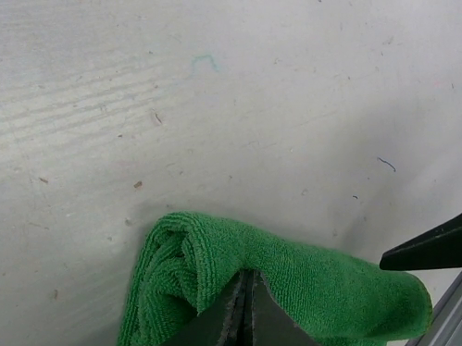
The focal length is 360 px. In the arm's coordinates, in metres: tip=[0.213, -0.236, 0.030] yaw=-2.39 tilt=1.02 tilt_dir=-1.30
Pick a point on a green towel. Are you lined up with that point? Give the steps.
Green towel: pixel (353, 305)
Going straight down, the gripper lands at: (218, 268)
Gap right in the picture ~ 0.047 m
Gap up in the picture ~ -0.017 m
Picture right, in the arm's axes = (cos(yaw), sin(yaw)) = (cos(-2.39), sin(-2.39)) = (-0.731, -0.683)
Picture up, in the arm's axes = (-sin(yaw), cos(yaw)) = (0.683, -0.731)
Move = gap right * picture right + gap up * picture up = 0.047 * (-0.731, -0.683) + (-0.017) * (0.683, -0.731) = (-0.046, -0.020) m
New position = tip + move = (0.213, -0.236) + (-0.046, -0.020) = (0.167, -0.256) m
Distance to move = sqrt((-0.046)**2 + (-0.020)**2) = 0.050 m
Lined up (within 0.02 m)? 0.050 >= 0.02, so no
